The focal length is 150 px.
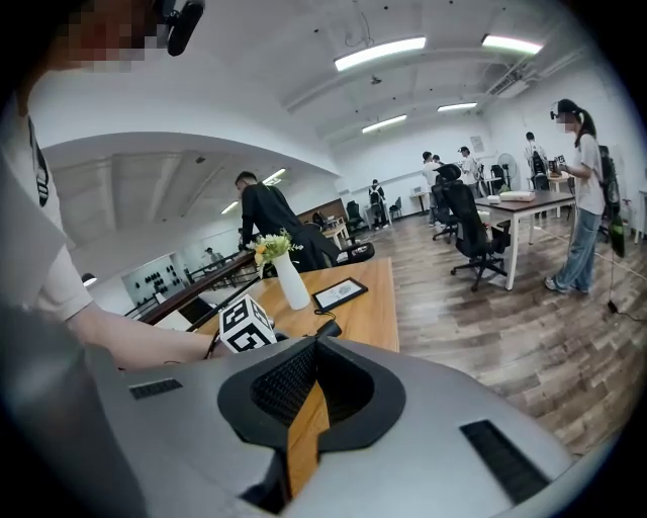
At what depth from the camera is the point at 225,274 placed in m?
1.089

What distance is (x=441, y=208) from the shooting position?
210.8 cm

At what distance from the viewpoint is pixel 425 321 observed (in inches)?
44.63

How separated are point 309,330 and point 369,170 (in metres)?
5.554

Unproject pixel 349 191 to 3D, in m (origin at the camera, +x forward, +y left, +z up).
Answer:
(5.119, -0.972, 2.387)

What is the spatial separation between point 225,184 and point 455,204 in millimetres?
5879

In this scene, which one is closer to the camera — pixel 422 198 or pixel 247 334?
pixel 247 334

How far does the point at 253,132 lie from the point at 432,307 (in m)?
2.785

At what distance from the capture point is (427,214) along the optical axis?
14.475 ft

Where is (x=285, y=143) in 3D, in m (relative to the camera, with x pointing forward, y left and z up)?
(2.099, 0.588, 1.879)

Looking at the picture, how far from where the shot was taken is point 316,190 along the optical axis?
5.379 meters

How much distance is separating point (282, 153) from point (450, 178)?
2.133 metres

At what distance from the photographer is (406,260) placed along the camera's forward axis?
2252mm

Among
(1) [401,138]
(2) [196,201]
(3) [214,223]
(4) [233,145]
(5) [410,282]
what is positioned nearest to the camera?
(4) [233,145]

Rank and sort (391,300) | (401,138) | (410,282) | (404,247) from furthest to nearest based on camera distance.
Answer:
(401,138), (404,247), (410,282), (391,300)

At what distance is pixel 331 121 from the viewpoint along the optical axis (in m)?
3.278

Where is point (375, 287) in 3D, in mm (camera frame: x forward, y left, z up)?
(580, -212, -114)

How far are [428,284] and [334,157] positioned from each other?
5.095m

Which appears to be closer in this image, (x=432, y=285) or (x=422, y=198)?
(x=432, y=285)

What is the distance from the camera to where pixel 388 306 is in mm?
456

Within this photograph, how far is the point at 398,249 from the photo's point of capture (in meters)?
2.759

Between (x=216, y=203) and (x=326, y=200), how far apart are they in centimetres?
430.0

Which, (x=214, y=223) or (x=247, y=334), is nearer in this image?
(x=247, y=334)
